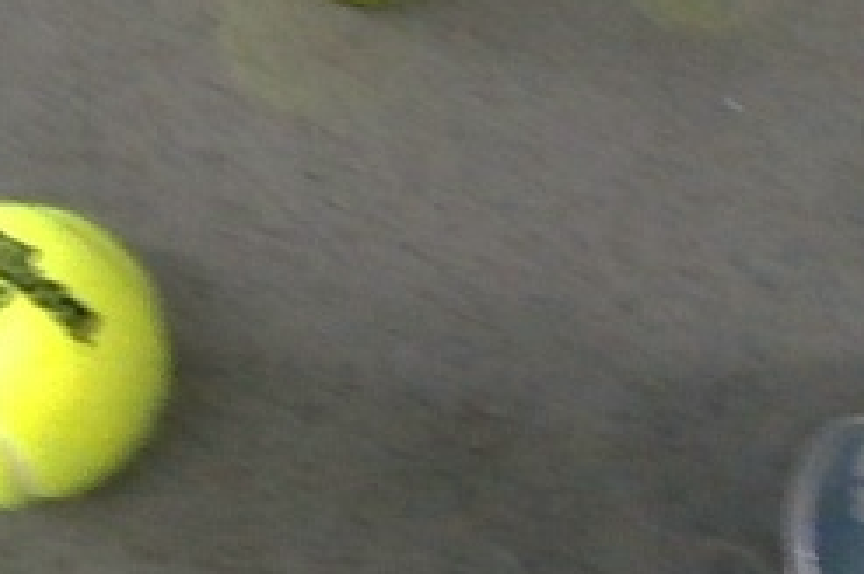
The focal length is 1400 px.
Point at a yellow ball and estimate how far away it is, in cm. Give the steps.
Pixel: (8, 337)
Edge pixels: (10, 204), (10, 505)
Apparent size = 505 - 204 = 301 px
Actual size ~ 6.6 cm
Depth = focal length * actual size / apparent size = 1400 * 6.6 / 301 = 30.7 cm
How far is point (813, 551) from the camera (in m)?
0.37
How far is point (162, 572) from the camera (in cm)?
32.6
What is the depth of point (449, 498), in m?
0.36
